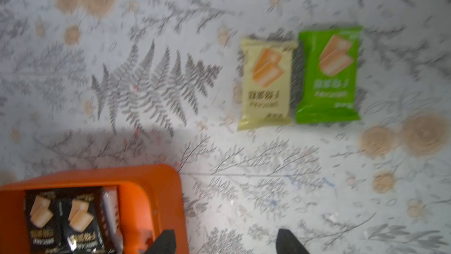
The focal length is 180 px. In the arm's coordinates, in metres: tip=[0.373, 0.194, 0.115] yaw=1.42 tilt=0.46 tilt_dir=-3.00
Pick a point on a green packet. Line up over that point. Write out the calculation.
Green packet: at (331, 46)
Going straight down, the gripper lands at: (239, 186)
Error right in the picture ≈ 0.082 m
Error up in the picture ≈ 0.127 m
Picture right, in the arm's axes = (cos(yaw), sin(yaw)) = (cos(1.42), sin(1.42)) = (0.150, 0.989)
Picture up, in the arm's axes = (-sin(yaw), cos(yaw)) = (-0.989, 0.150)
Move = error right × picture right + error up × picture up = 0.082 × (0.150, 0.989) + 0.127 × (-0.989, 0.150) = (-0.113, 0.100) m
New position = tip + move = (0.373, 0.194) + (-0.113, 0.100) = (0.260, 0.294) m
Length of the move = √((-0.113)² + 0.100²) = 0.151 m
Lined up already (within 0.02 m)? 0.151 ≥ 0.02, so no
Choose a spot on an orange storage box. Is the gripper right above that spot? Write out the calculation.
Orange storage box: at (150, 198)
Going straight down, the gripper lands at: (239, 186)
Error right in the picture ≈ -0.071 m
Error up in the picture ≈ 0.001 m
Picture right, in the arm's axes = (cos(yaw), sin(yaw)) = (cos(1.42), sin(1.42)) = (0.150, 0.989)
Picture up, in the arm's axes = (-sin(yaw), cos(yaw)) = (-0.989, 0.150)
Move = error right × picture right + error up × picture up = -0.071 × (0.150, 0.989) + 0.001 × (-0.989, 0.150) = (-0.012, -0.070) m
New position = tip + move = (0.373, 0.194) + (-0.012, -0.070) = (0.361, 0.124) m
Length of the move = √((-0.012)² + (-0.070)²) = 0.071 m
Lined up (within 0.02 m)? 0.071 ≥ 0.02, so no
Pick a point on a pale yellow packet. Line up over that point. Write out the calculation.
Pale yellow packet: at (267, 55)
Going straight down, the gripper lands at: (239, 186)
Error right in the picture ≈ 0.026 m
Error up in the picture ≈ 0.121 m
Picture right, in the arm's axes = (cos(yaw), sin(yaw)) = (cos(1.42), sin(1.42)) = (0.150, 0.989)
Picture up, in the arm's axes = (-sin(yaw), cos(yaw)) = (-0.989, 0.150)
Move = error right × picture right + error up × picture up = 0.026 × (0.150, 0.989) + 0.121 × (-0.989, 0.150) = (-0.116, 0.044) m
New position = tip + move = (0.373, 0.194) + (-0.116, 0.044) = (0.257, 0.238) m
Length of the move = √((-0.116)² + 0.044²) = 0.124 m
Lined up already (within 0.02 m)? 0.124 ≥ 0.02, so no
